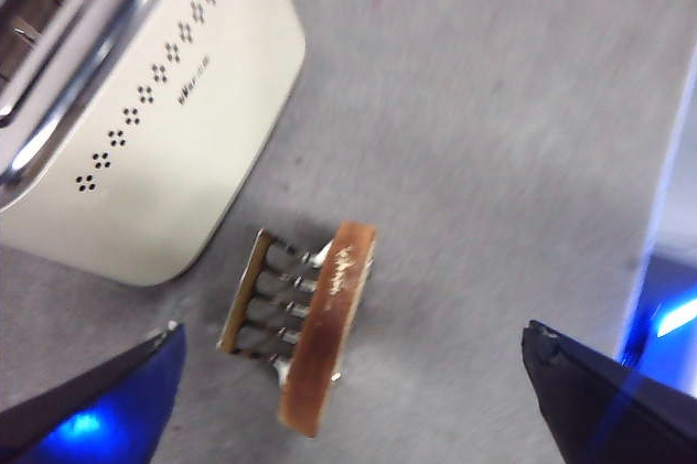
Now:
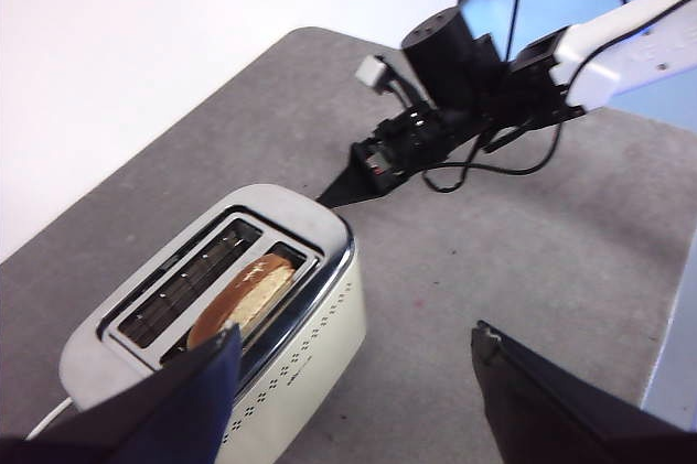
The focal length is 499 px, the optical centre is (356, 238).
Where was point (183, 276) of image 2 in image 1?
out of view
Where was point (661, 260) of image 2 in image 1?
out of view
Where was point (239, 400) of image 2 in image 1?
[86, 116]
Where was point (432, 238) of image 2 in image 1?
out of view
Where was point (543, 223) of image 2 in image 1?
out of view
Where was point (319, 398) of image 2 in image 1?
[255, 138]
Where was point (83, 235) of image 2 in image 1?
out of view
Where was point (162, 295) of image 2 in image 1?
out of view
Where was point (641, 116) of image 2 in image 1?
out of view
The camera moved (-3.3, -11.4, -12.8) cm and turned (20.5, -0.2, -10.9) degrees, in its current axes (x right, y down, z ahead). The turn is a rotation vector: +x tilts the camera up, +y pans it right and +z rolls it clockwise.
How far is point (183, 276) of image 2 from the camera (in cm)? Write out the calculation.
Match in image 1: out of view, so can't triangulate
Depth ≈ 45.0 cm
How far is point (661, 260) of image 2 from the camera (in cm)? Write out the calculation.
Match in image 1: out of view, so can't triangulate
Depth ≈ 61.2 cm
